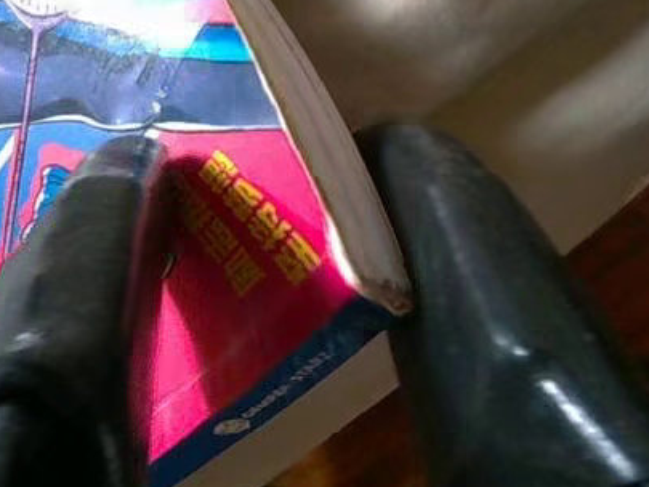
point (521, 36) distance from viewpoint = 10.7 cm.
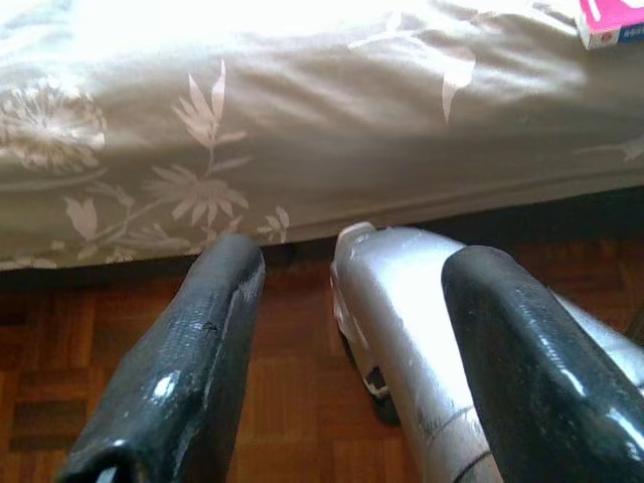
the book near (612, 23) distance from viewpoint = 27.5 cm.
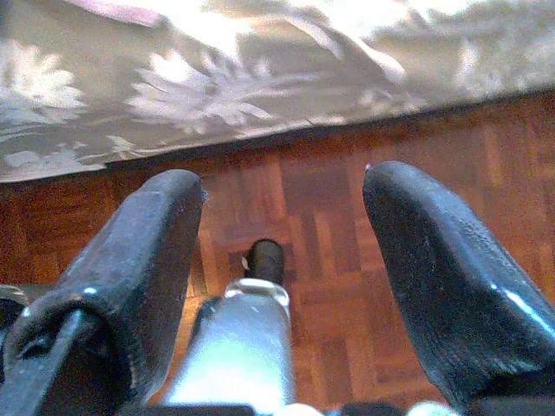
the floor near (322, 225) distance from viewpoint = 69.7 cm.
